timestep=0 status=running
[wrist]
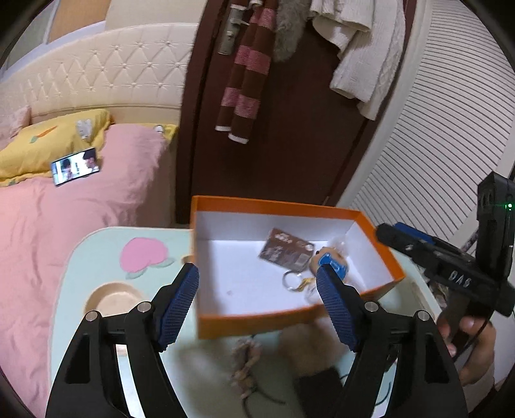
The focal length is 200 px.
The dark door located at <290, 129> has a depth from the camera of 71.8 centimeters.
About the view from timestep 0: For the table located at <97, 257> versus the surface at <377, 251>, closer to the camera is the table located at <97, 257>.
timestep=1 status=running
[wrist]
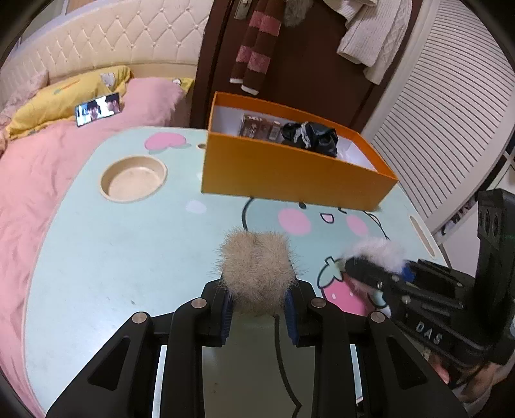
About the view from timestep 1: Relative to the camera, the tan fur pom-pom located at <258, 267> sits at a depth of 8.9 centimeters.
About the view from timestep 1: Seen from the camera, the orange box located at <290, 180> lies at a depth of 19.8 centimeters.
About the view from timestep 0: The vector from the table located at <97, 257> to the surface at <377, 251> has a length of 36.2 centimeters.
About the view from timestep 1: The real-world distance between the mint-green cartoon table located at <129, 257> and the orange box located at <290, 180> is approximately 16.6 centimeters.
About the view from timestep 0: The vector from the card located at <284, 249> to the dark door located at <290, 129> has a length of 63.5 centimeters.
